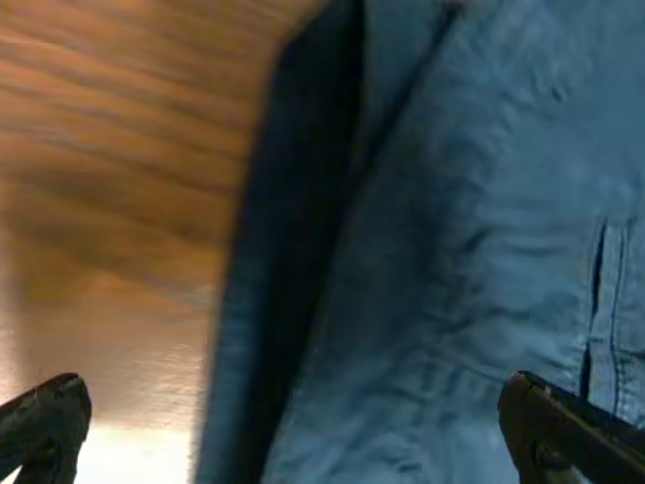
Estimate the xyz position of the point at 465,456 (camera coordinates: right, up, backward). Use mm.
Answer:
(56, -85, -176)

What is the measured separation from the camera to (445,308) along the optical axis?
6.96 inches

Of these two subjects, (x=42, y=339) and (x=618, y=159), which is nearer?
(x=42, y=339)

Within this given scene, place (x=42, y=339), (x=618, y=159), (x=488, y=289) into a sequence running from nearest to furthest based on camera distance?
(x=42, y=339) < (x=488, y=289) < (x=618, y=159)

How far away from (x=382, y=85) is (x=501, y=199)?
0.070 metres

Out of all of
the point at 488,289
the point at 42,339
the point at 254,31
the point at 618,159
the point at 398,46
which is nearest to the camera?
the point at 42,339

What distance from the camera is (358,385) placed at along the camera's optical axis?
16.1 cm

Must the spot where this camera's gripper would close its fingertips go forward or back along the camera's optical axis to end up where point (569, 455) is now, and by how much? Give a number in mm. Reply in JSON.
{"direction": "back", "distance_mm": 21}

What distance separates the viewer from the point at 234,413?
0.141m

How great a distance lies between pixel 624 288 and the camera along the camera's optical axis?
212mm

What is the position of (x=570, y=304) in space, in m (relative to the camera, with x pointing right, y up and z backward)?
(0.110, -0.028, -0.200)

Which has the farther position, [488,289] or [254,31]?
[488,289]

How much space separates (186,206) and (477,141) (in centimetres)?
11.7

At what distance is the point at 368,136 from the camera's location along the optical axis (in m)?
0.159

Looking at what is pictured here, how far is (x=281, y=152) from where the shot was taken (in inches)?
5.70

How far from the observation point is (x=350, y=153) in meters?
0.156

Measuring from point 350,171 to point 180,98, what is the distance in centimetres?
6.2

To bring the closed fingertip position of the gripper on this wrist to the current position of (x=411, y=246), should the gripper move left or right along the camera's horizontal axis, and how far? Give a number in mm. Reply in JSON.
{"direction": "right", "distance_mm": 41}

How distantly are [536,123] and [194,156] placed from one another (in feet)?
0.477

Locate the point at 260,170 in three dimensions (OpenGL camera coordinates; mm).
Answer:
(-21, 23, -142)

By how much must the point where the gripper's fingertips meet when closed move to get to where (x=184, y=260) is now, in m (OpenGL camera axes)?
(-0.036, 0.028, -0.039)

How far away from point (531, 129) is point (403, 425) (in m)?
0.133

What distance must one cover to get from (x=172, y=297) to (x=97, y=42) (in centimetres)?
7.9

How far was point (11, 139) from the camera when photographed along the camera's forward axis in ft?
0.379

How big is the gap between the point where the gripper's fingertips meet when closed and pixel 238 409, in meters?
0.055

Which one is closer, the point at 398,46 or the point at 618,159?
the point at 398,46

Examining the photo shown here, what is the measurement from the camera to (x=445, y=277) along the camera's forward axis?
17.7 centimetres
